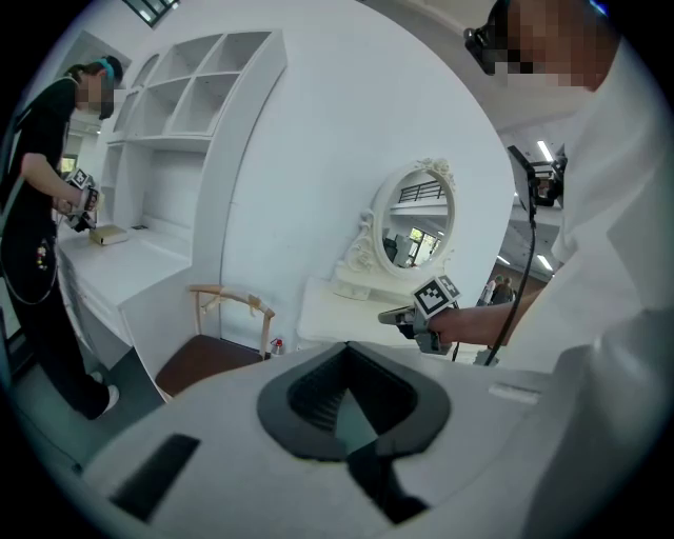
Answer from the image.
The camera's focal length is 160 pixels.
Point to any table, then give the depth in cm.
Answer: (338,306), 71 cm
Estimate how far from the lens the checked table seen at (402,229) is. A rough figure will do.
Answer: Checked table not found
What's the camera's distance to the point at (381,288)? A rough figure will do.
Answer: 83 cm
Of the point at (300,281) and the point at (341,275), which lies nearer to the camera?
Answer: The point at (341,275)
